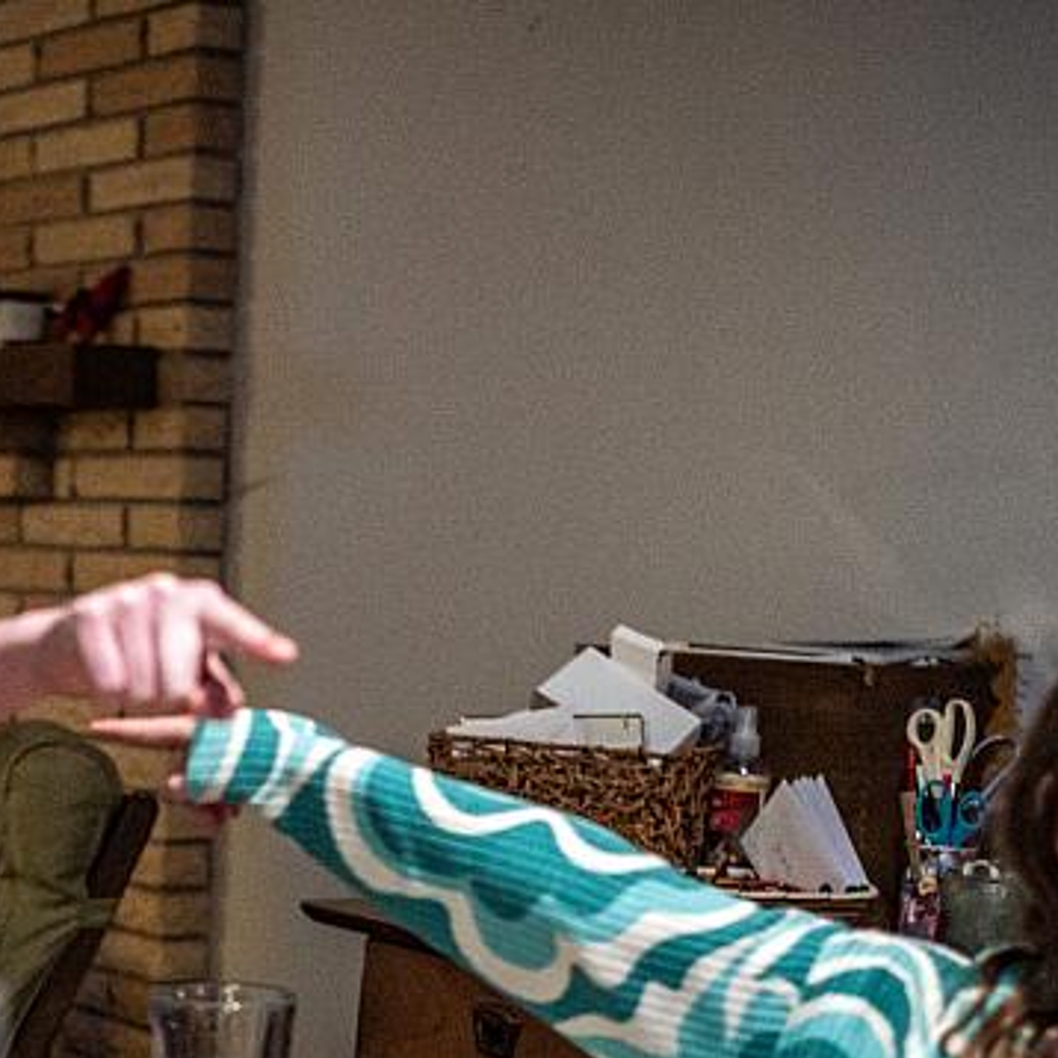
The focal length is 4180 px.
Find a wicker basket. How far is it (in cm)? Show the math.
Location: (598, 784)
Opposite edges: (427, 749), (707, 811)
Apparent span = sqrt((707 - 427)^2 + (811 - 749)^2) = 287 px
Real span ≈ 22.6 cm
Depth = focal length * real span / apparent span = 4180 * 22.6 / 287 = 329.2 cm
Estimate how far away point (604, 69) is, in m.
3.993
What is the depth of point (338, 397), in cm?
441.5
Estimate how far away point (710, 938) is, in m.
2.128
